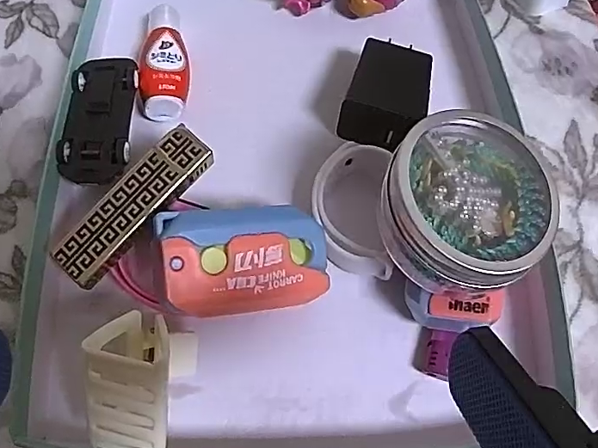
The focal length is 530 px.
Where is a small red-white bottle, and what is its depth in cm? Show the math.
Position in the image: (165, 75)
Opposite edges: (137, 64), (189, 64)
Size in pixels = 189 − 137 = 52 px
Real size ≈ 2.8 cm
Distance = focal length × real size ÷ size in pixels = 530 × 2.8 ÷ 52 = 28.5 cm
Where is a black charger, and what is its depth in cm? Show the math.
Position in the image: (385, 92)
Opposite edges: (349, 86), (429, 106)
Size in pixels = √((429 − 349)² + (106 − 86)²) = 82 px
Real size ≈ 4.1 cm
Distance = focal length × real size ÷ size in pixels = 530 × 4.1 ÷ 82 = 26.5 cm
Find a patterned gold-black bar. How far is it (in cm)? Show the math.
Position in the image: (131, 208)
Opposite edges: (65, 274), (198, 137)
Size in pixels = √((198 − 65)² + (274 − 137)²) = 191 px
Real size ≈ 8.1 cm
Distance = focal length × real size ÷ size in pixels = 530 × 8.1 ÷ 191 = 22.5 cm
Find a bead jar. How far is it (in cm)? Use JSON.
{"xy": [471, 208], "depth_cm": 18.0}
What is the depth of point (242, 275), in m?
0.201
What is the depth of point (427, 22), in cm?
31.0
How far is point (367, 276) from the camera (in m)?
0.233
